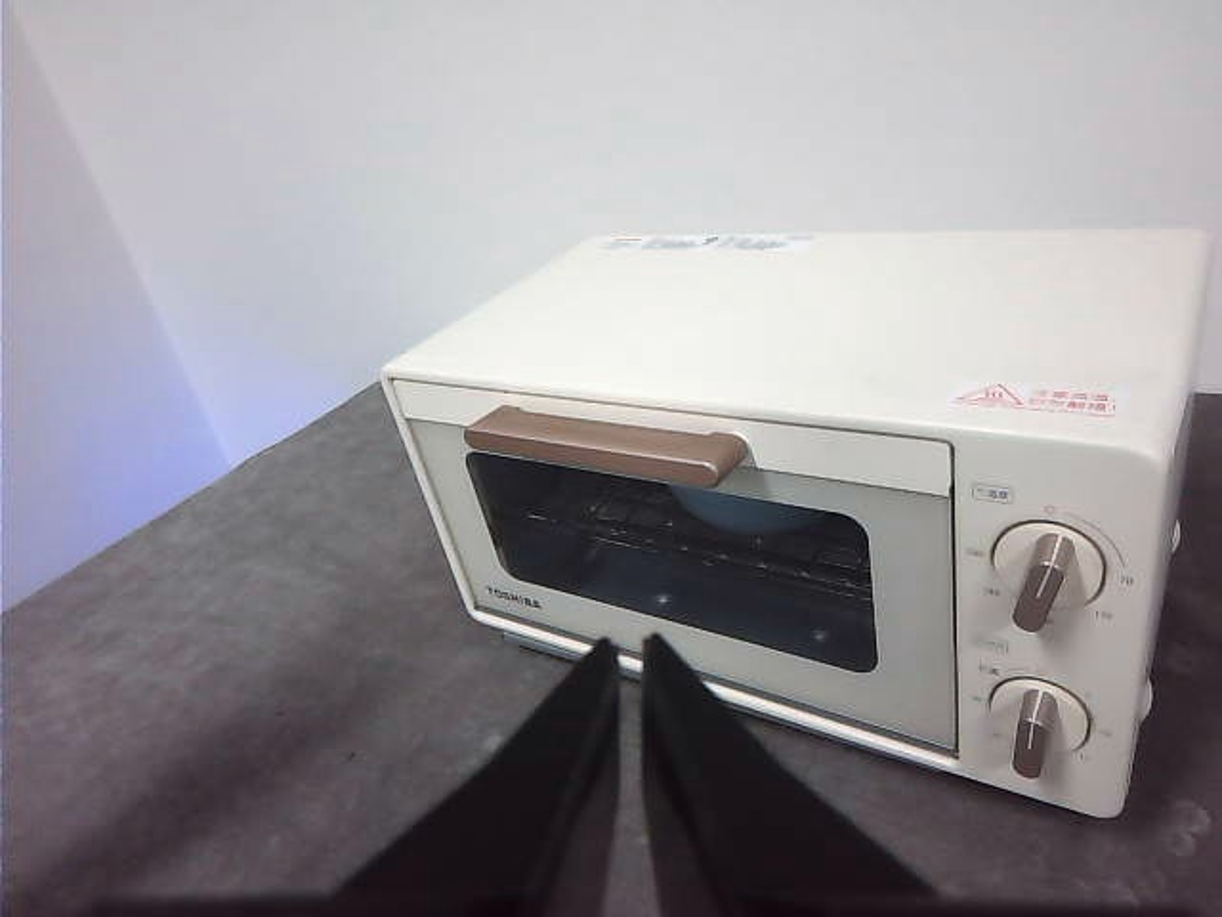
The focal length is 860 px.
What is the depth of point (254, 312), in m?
1.081
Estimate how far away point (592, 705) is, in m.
0.098
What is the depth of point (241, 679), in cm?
57.9
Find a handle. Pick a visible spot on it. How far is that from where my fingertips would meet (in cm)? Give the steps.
Where the fingertips would meet: pixel (633, 662), depth ≈ 12.3 cm
Handle: pixel (694, 459), depth ≈ 33.8 cm
Ahead = object depth − fingertip depth = 33.8 − 12.3 = 21.5 cm
Right of the fingertips ≈ 2.6 cm
Down from the fingertips ≈ -2.8 cm
Straight-line distance = √(ahead² + right² + down²) = √(21.5² + 2.6² + (-2.8)²) = 21.8 cm
